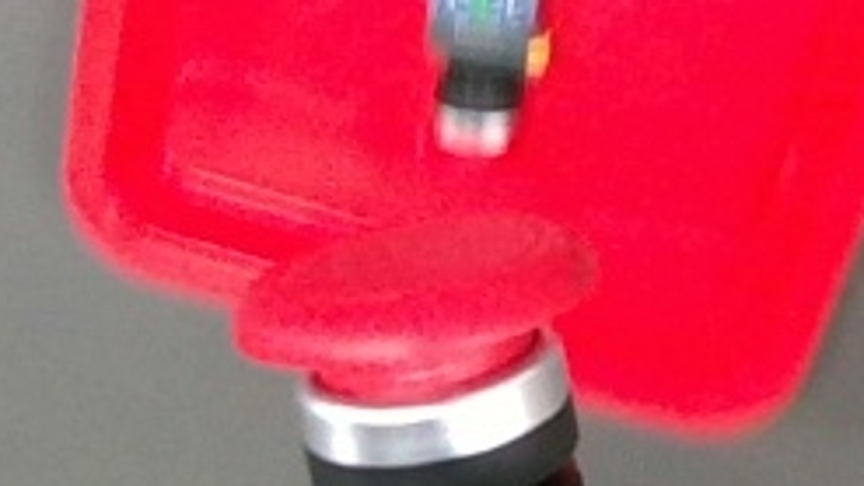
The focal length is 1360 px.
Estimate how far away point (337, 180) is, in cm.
48.0
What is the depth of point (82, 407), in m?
0.53
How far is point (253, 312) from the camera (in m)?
0.14
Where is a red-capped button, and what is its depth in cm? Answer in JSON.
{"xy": [400, 316], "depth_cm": 13.4}
